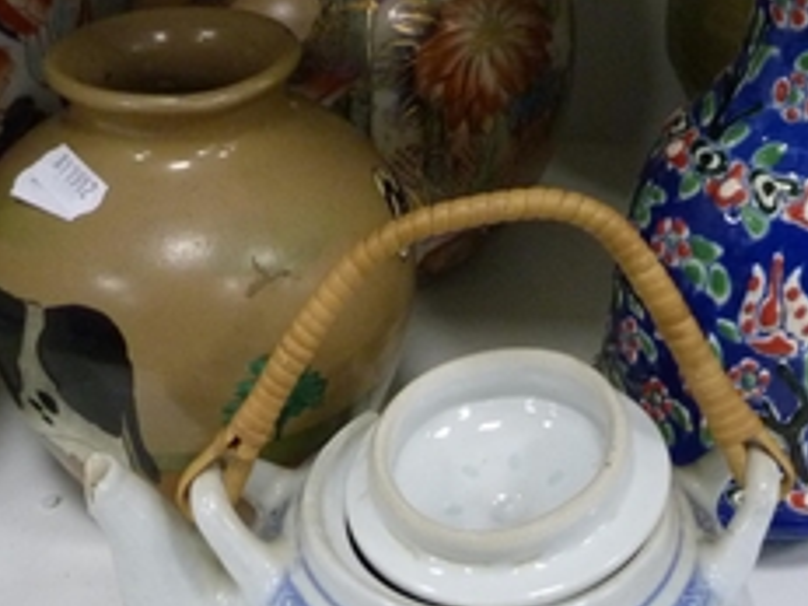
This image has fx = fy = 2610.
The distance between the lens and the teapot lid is 67.8 cm.
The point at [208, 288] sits 71.7 cm from the camera.
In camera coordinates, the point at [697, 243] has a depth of 73.7 cm.
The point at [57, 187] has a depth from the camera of 72.5 cm.
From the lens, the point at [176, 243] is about 71.6 cm away.
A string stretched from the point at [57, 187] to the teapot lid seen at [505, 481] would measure 15.4 cm.
